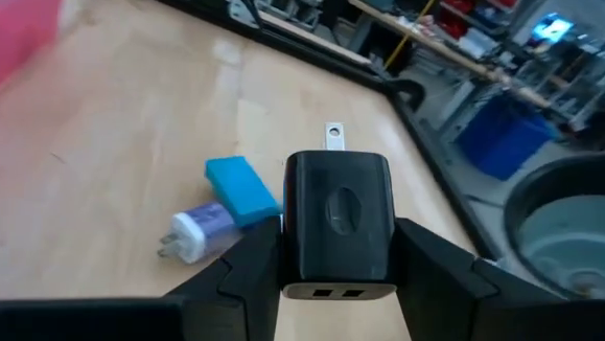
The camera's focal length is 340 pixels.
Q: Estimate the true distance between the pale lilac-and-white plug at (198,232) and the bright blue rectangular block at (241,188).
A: about 5.6 cm
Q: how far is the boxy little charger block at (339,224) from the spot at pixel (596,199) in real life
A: about 25.0 cm
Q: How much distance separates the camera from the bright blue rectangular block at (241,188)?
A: about 25.9 cm
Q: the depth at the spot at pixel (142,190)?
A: about 25.4 cm
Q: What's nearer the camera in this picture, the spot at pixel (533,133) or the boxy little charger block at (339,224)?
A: the boxy little charger block at (339,224)
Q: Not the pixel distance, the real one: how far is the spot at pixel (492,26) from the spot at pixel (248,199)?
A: about 440.9 cm
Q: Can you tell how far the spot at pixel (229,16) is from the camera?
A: about 54.8 cm
